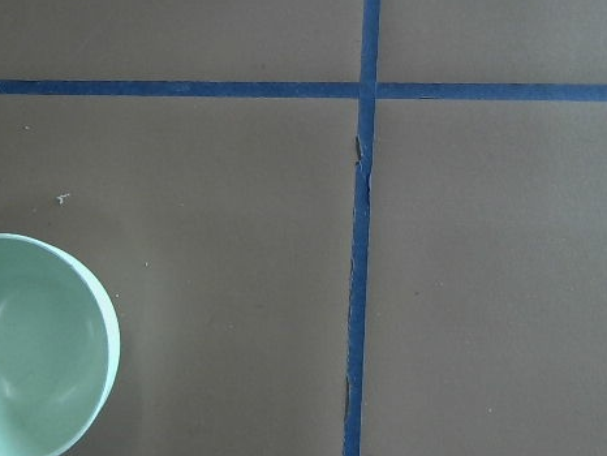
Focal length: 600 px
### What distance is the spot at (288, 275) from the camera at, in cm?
38.2 cm.

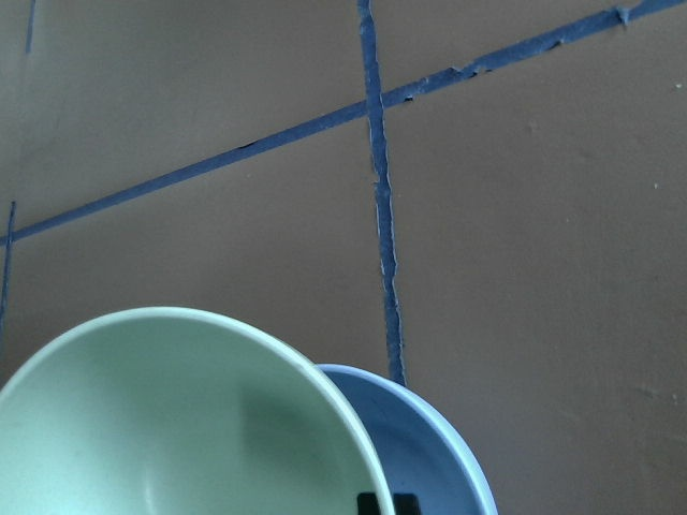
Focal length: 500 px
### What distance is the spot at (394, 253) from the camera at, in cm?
26.7 cm.

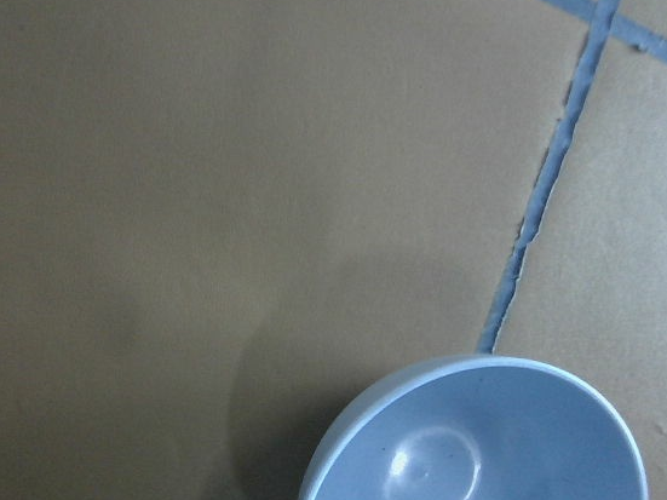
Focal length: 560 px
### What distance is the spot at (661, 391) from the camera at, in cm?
27.6 cm.

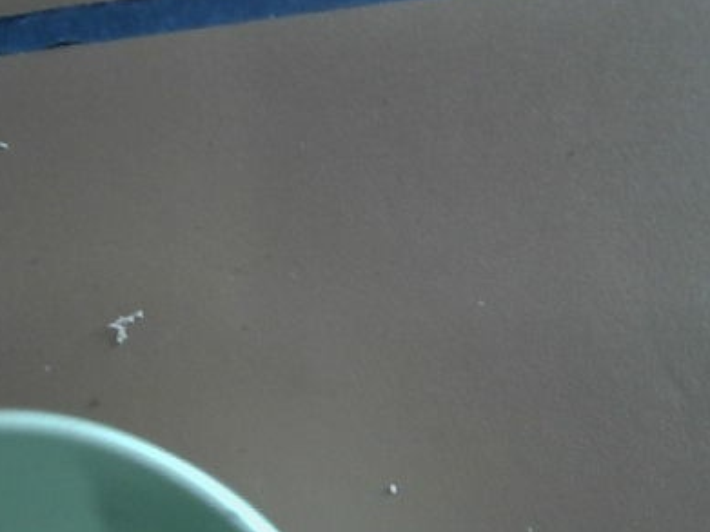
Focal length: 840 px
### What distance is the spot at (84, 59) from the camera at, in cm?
20.6 cm.

